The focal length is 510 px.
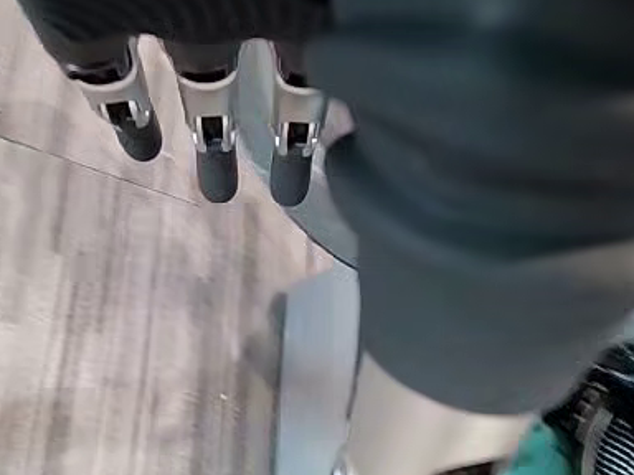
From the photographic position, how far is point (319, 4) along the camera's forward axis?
0.07 meters

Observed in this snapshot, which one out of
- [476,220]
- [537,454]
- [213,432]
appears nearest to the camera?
[476,220]

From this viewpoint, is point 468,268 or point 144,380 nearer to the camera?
point 468,268

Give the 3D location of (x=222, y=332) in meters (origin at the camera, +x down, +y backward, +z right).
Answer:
(0.130, -0.689, -0.131)

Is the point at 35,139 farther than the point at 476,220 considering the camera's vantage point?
Yes

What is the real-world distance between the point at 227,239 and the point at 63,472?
363 millimetres

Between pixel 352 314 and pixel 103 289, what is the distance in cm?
30.6

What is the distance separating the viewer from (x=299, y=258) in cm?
81.7

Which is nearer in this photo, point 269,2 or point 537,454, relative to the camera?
point 269,2

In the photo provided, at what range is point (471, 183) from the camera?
0.07 m

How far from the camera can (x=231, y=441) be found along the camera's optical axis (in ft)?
2.15

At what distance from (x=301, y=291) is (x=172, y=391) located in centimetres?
22.3

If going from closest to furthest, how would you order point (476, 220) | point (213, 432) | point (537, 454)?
1. point (476, 220)
2. point (537, 454)
3. point (213, 432)

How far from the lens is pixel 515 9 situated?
0.05m

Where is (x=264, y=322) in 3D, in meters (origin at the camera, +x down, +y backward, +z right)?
(0.124, -0.742, -0.077)

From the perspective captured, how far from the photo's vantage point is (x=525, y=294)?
0.234 feet

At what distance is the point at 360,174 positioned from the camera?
0.08 m

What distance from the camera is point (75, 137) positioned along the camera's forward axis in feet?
2.07

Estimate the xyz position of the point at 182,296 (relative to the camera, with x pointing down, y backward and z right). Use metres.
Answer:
(0.077, -0.666, -0.179)

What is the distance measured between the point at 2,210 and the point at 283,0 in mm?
597

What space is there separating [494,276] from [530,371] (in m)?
0.02

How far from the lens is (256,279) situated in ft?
2.47

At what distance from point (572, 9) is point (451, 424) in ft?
0.22
